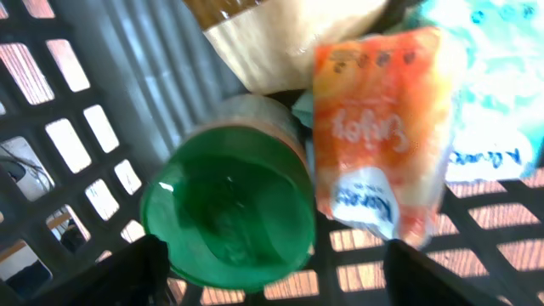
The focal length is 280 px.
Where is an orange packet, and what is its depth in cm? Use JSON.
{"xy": [388, 76], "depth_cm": 9.2}
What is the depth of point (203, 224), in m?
0.101
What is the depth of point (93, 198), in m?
0.142
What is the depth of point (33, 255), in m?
0.111
